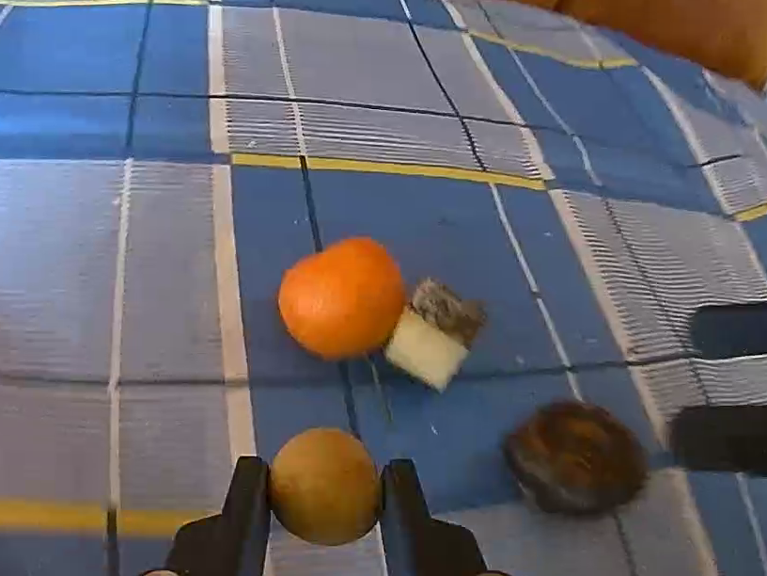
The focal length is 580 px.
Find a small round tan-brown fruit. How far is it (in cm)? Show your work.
Position in the image: (324, 484)
Opposite edges: (326, 427), (326, 546)
Size in the image = 546 - 427 = 119 px
Physical size ≈ 2.4 cm
Distance from the camera = focal length × physical size / size in the image = 580 × 2.4 / 119 = 11.7 cm
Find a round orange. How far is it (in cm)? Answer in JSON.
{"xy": [341, 296], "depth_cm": 17.8}
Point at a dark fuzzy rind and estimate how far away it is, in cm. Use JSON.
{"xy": [435, 333], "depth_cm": 18.3}
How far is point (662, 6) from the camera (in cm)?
45.4
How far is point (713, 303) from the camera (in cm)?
27.0
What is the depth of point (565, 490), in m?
0.164
